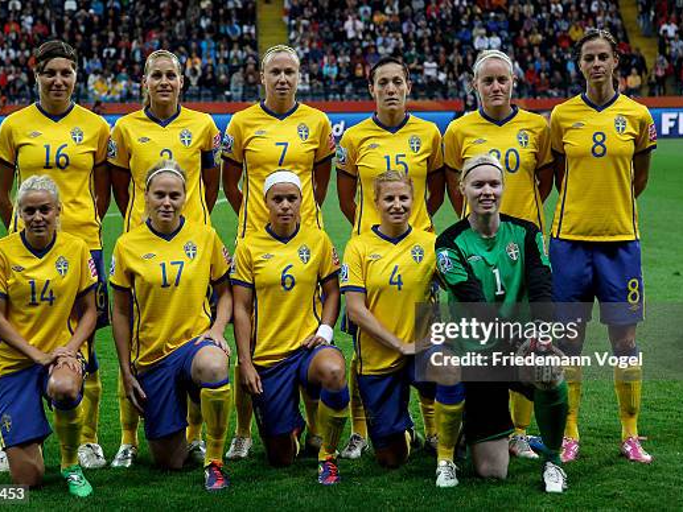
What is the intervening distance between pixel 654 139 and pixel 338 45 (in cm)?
2565

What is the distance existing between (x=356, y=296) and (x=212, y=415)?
916 millimetres

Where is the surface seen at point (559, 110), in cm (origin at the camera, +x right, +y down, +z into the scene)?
(116, -78, 564)

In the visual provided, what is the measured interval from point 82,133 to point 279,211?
1.25 meters

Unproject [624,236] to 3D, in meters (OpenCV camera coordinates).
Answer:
(1.46, -0.10, 5.49)

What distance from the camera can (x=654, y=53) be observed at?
3218 cm

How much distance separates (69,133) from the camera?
5657mm

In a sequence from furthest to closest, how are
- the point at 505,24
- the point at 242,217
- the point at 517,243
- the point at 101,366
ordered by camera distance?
the point at 505,24, the point at 101,366, the point at 242,217, the point at 517,243

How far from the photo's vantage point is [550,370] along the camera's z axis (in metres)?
4.77

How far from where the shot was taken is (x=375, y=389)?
5.31 metres

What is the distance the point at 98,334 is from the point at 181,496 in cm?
388

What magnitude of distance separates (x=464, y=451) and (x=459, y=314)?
878 millimetres

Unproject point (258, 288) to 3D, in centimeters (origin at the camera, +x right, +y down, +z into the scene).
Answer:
(-42, 16, 532)

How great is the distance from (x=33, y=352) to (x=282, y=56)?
2068 mm

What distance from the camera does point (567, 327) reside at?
213 inches

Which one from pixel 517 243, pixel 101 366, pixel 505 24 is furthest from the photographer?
pixel 505 24

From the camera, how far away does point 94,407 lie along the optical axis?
217 inches

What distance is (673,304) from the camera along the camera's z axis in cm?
906

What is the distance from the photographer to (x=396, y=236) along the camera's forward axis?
211 inches

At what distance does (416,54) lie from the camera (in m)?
30.2

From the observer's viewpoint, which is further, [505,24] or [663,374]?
[505,24]

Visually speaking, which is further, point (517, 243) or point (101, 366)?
point (101, 366)

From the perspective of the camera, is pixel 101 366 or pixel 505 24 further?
pixel 505 24
